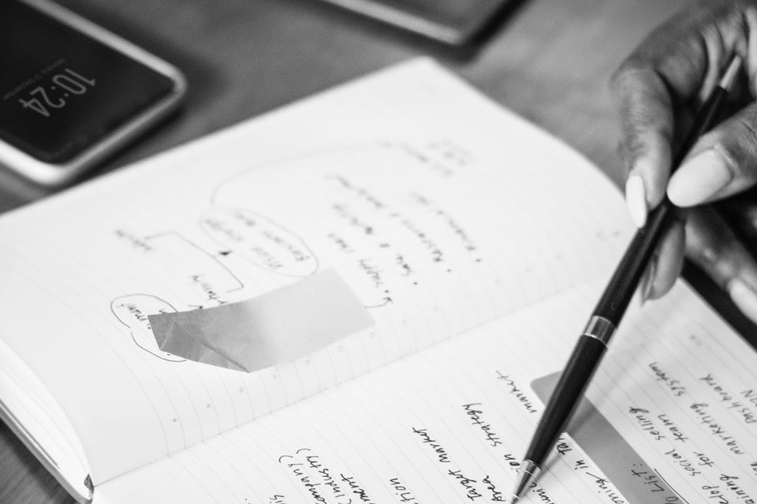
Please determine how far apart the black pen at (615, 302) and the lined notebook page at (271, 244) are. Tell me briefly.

Close to 10.7cm.

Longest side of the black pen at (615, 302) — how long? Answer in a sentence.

I'd say 14.3cm.

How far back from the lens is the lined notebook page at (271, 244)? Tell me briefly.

69.2cm, roughly.

